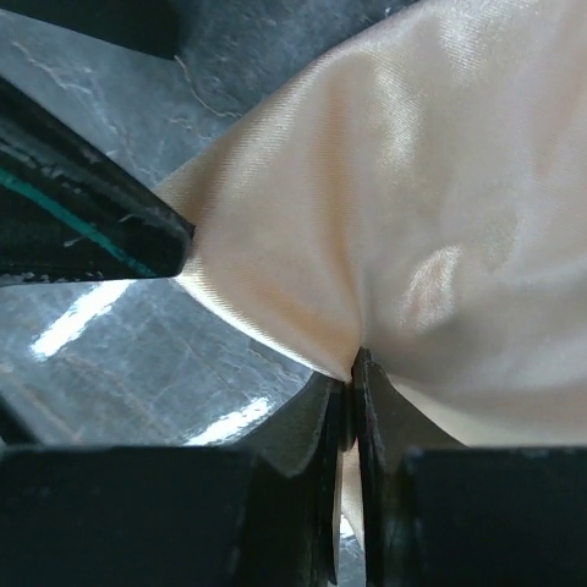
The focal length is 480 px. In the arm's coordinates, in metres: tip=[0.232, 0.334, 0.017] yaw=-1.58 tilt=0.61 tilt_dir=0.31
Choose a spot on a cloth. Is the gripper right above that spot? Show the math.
Cloth: pixel (493, 195)
Going straight down, the gripper lands at: (349, 361)
Offset right in the image ~ 0.039 m
Offset up in the image ~ 0.051 m
Image right, in the arm's axes = (cos(yaw), sin(yaw)) = (cos(-1.58), sin(-1.58)) = (-0.009, -1.000)
Image up, in the arm's axes = (-sin(yaw), cos(yaw)) = (1.000, -0.009)
Move = offset right * image right + offset up * image up = 0.039 * (-0.009, -1.000) + 0.051 * (1.000, -0.009) = (0.051, -0.039) m
New position = tip + move = (0.232, 0.334) + (0.051, -0.039) = (0.283, 0.295) m
Length of the move = sqrt(0.051**2 + (-0.039)**2) = 0.064 m
Lined up (within 0.02 m)? 0.064 >= 0.02, so no
